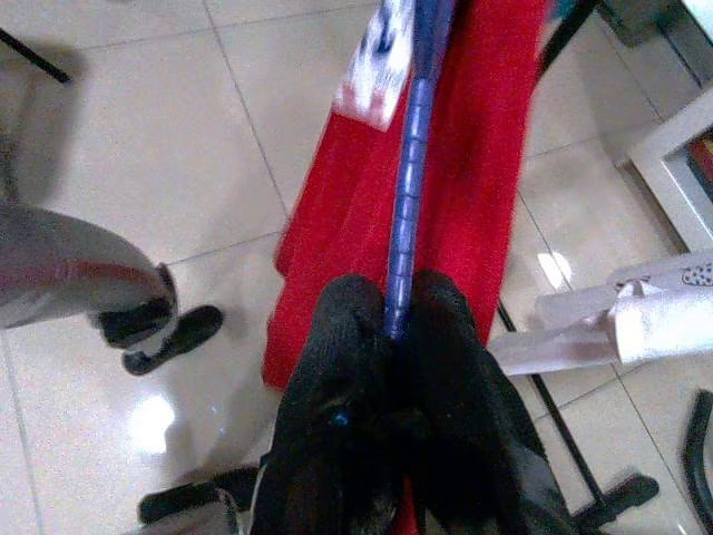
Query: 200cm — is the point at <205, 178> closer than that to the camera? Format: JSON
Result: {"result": true}
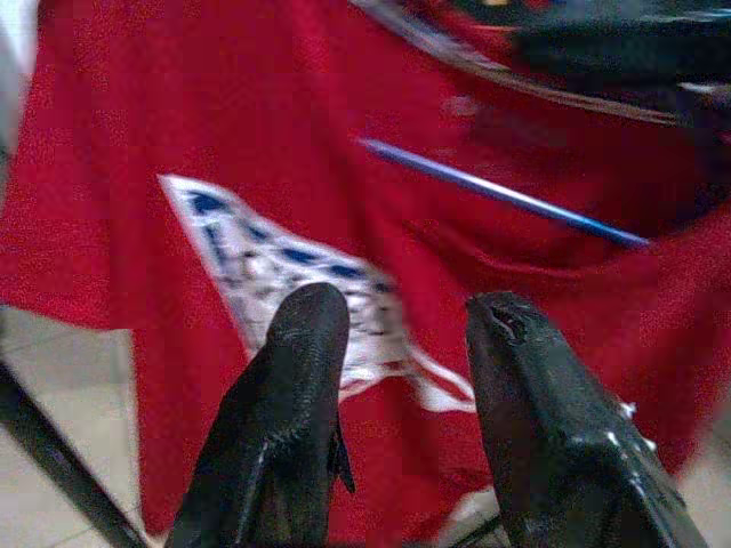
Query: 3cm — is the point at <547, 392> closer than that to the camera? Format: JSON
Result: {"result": false}
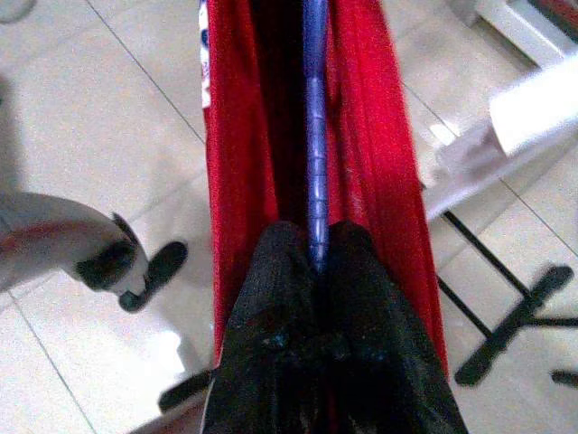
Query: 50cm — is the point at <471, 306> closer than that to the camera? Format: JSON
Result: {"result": false}
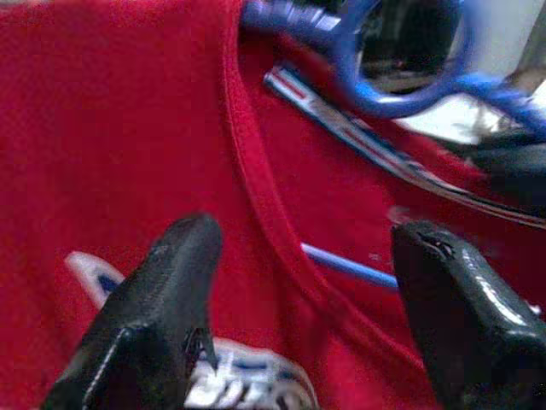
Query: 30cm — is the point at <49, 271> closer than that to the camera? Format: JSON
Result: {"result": true}
